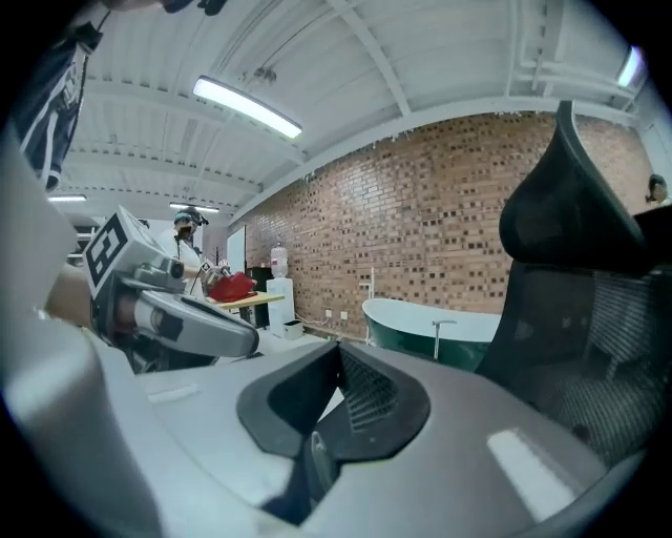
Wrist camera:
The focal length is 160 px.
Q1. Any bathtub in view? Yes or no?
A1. yes

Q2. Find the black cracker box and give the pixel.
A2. The camera can't see the black cracker box from here.

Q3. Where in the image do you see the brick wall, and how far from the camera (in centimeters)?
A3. (x=441, y=232), 123.2 cm

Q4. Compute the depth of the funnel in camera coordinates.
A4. I don't see a funnel.

